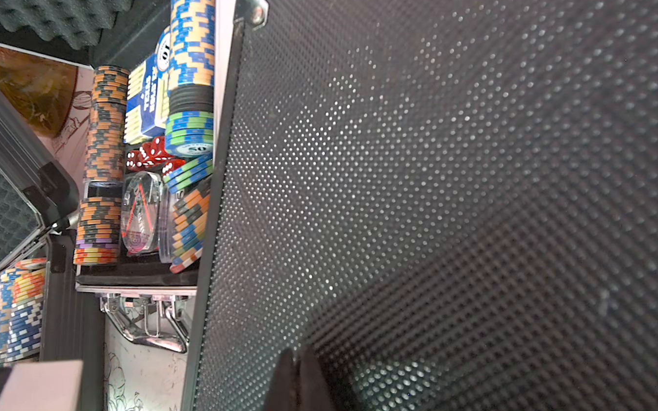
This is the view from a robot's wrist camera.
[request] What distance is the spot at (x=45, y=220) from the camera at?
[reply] 11.4 in
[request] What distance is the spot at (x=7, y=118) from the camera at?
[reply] 10.8 in
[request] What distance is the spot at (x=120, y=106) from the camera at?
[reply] 11.2 in
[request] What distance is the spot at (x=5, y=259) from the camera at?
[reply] 14.2 in
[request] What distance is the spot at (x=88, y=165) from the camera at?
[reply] 10.8 in
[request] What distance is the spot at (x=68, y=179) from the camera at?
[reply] 12.1 in
